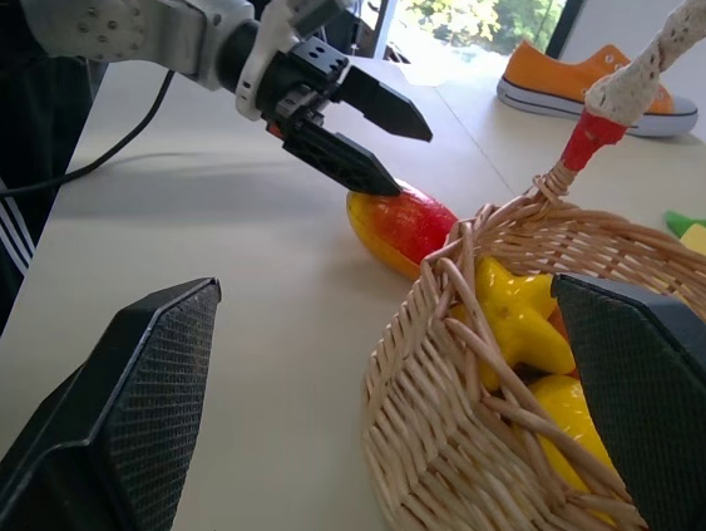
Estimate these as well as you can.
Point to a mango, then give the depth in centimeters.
column 401, row 225, 31 cm
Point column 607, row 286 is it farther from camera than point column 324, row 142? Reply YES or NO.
NO.
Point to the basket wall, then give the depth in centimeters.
column 475, row 468, 16 cm
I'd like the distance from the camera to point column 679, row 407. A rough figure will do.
7 cm.
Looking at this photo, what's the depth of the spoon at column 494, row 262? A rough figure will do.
Not in view.
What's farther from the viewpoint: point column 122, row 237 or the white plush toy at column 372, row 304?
Can't see any white plush toy.
